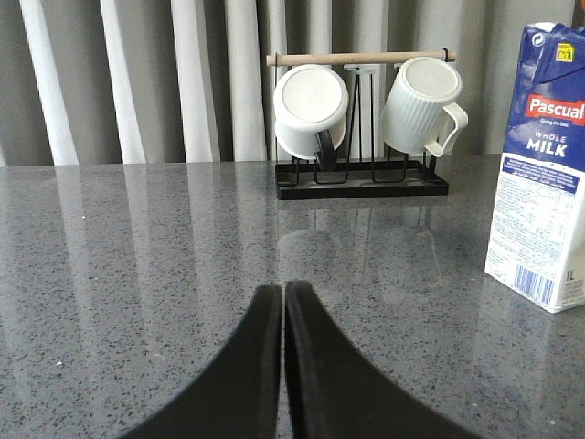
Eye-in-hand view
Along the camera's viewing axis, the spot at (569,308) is 34.3 cm out.
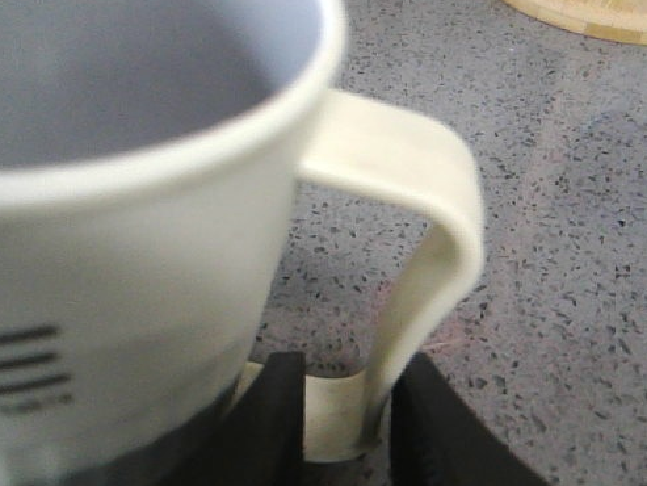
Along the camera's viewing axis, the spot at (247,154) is 7.0 cm out.
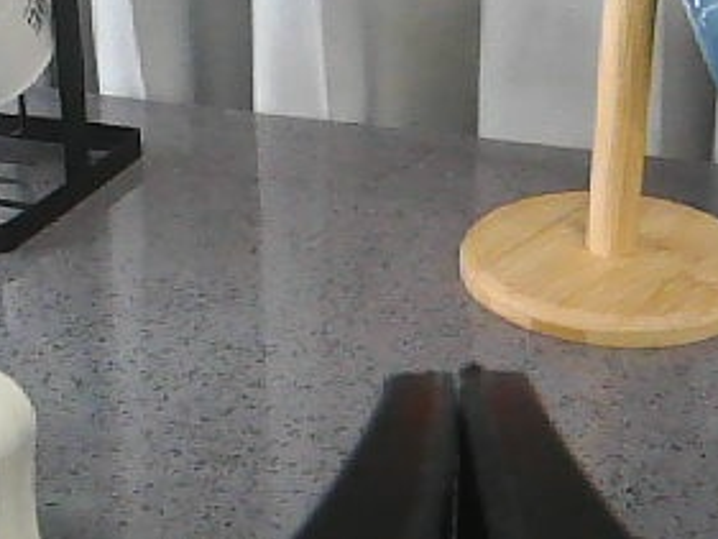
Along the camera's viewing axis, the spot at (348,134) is 70.8 cm out.
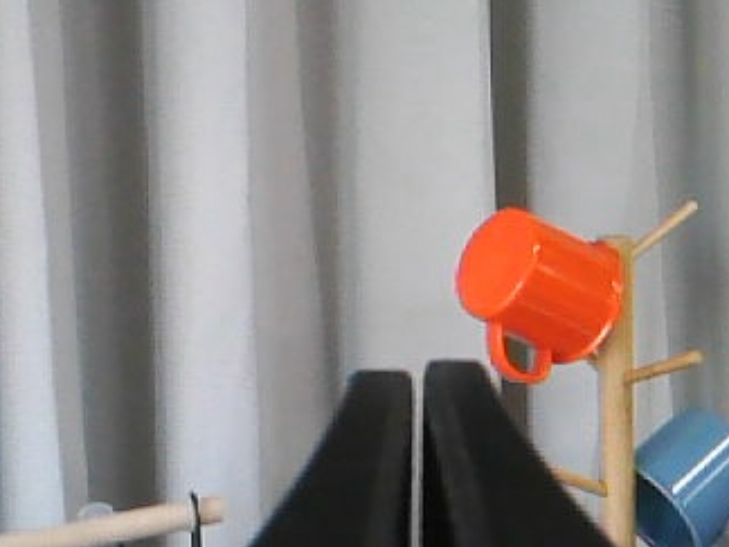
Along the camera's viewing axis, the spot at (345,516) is 8.5 cm out.
